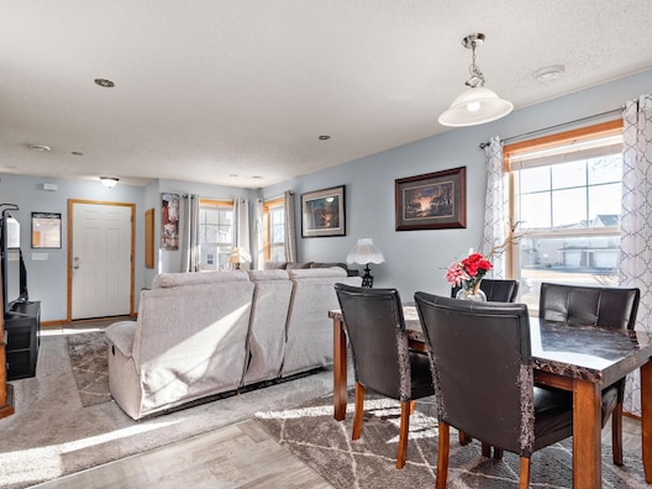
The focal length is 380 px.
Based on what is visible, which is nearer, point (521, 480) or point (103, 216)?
point (521, 480)

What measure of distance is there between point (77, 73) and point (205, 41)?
1079 millimetres

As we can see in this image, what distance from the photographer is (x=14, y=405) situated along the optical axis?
8.78 ft

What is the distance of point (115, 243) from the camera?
21.7ft

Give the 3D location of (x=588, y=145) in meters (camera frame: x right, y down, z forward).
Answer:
(2.09, -0.79, 3.14)

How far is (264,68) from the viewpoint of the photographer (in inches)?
103

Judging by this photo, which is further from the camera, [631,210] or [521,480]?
[631,210]

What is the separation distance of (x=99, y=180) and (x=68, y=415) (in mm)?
4847

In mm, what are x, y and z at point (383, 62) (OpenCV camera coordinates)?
(381, -1226, 2578)

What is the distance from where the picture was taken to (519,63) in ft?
8.65

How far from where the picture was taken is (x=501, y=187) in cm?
354

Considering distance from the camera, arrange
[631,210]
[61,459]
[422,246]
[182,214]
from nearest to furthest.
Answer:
[61,459]
[631,210]
[422,246]
[182,214]

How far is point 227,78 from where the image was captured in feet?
8.98

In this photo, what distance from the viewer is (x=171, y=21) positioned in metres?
2.05

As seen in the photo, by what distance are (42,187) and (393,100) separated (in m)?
5.84

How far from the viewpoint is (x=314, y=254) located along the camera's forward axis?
19.4 ft

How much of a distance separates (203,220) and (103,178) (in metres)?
1.71

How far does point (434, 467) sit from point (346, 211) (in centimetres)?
371

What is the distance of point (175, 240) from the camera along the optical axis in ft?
20.6

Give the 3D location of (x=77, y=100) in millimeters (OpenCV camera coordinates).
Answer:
(-2068, -1193, 3035)

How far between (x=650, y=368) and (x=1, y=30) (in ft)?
12.7

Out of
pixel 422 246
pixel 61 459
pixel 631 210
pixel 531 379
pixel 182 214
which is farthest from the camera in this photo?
pixel 182 214

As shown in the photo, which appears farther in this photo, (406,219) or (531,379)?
(406,219)
